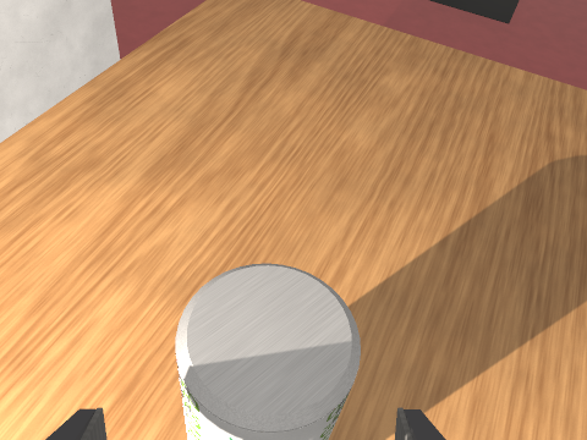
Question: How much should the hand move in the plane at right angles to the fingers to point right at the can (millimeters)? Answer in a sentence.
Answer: The horizontal and vertical correction to target the can is 3 millimeters to the right and 5 millimeters up.

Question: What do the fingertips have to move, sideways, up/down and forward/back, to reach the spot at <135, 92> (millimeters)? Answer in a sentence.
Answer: Measured from the fingertips in the gripper frame, the spot at <135, 92> lies 128 millimeters to the left, 65 millimeters up and 359 millimeters forward.

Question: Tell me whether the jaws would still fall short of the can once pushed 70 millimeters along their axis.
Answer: Nope

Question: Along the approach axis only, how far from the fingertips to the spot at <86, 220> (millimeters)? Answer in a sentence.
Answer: The forward offset of the spot at <86, 220> from the gripper's fingertips along the gripper's axis is 222 millimeters.

